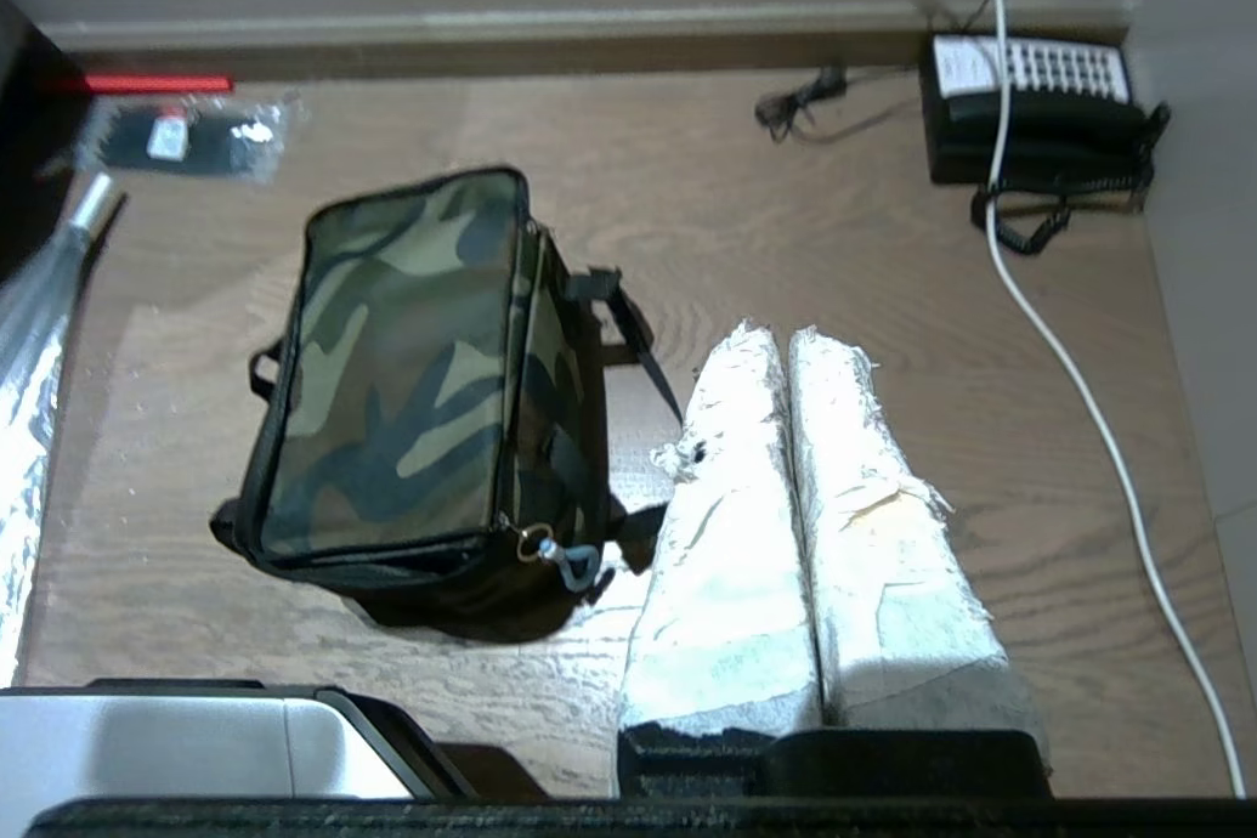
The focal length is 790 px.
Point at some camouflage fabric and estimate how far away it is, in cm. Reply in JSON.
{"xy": [406, 338], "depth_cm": 57.1}
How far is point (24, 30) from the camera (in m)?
0.80
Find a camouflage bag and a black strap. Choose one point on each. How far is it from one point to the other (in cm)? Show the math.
Camouflage bag: at (423, 502), depth ≈ 52.5 cm
Black strap: at (590, 287), depth ≈ 65.0 cm
Gap across the image ≈ 18.7 cm
Depth gap = 65.0 - 52.5 = 12.5 cm
Distance = sqrt(gap across the image^2 + depth gap^2) = sqrt(18.7^2 + 12.5^2) = 22.5 cm
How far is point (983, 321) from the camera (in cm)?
75.3
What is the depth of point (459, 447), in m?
0.53
